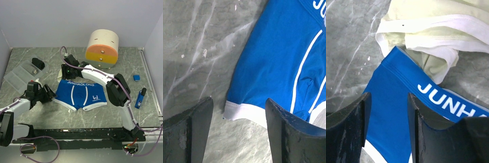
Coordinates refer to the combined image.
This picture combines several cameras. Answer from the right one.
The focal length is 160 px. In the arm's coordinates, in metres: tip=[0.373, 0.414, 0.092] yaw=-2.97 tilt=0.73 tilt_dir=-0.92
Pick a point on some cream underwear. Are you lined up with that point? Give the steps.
Cream underwear: at (463, 15)
Where the gripper would land, going straight down: (407, 81)
Gap right in the picture ≈ 0.059 m
Gap up in the picture ≈ 0.073 m
Picture right, in the arm's axes = (cos(yaw), sin(yaw)) = (cos(-2.97), sin(-2.97)) = (-0.985, -0.171)
Picture up, in the arm's axes = (-sin(yaw), cos(yaw)) = (0.171, -0.985)
Move = gap right * picture right + gap up * picture up = 0.059 * (-0.985, -0.171) + 0.073 * (0.171, -0.985) = (-0.046, -0.082) m
New position = tip + move = (0.373, 0.414) + (-0.046, -0.082) = (0.327, 0.332) m
Distance to move = sqrt((-0.046)^2 + (-0.082)^2) = 0.094 m
Lined up (within 0.02 m)? 0.094 >= 0.02, so no
